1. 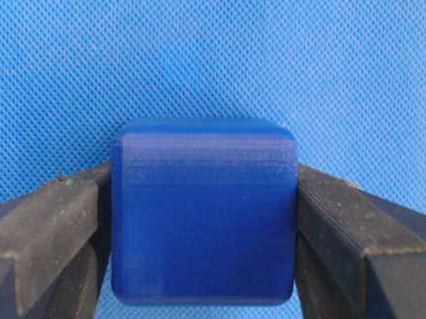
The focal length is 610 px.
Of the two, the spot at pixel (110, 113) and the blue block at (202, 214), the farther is the spot at pixel (110, 113).
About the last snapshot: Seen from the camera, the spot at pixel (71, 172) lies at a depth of 16.9 cm.
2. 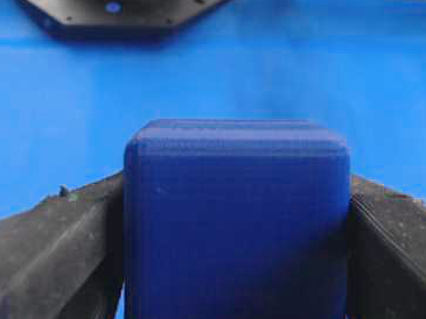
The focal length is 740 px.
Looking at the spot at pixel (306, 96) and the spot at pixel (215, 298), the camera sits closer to the spot at pixel (215, 298).
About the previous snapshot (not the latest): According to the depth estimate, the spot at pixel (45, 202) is 12.1 cm from the camera.
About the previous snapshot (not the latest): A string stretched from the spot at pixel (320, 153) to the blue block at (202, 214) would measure 5.4 cm.
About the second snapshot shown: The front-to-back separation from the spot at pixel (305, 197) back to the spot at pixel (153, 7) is 47.1 cm.
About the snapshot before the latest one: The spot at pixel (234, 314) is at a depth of 18.1 cm.
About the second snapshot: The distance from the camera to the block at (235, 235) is 13.7 cm.
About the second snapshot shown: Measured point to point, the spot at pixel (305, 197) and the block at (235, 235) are 1.5 cm apart.
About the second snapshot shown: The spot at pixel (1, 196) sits 48.5 cm from the camera.
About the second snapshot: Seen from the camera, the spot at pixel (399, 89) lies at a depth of 59.5 cm.
